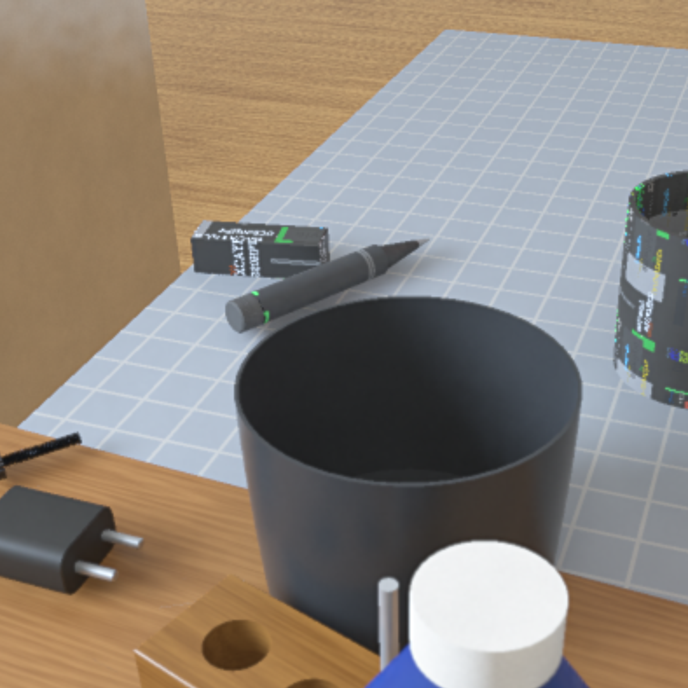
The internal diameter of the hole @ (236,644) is 0.02 m.
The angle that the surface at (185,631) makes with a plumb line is 90 degrees.
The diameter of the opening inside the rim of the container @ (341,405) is 0.12 m.
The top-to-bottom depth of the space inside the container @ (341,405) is 0.08 m.
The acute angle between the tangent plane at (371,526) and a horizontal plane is 88 degrees.
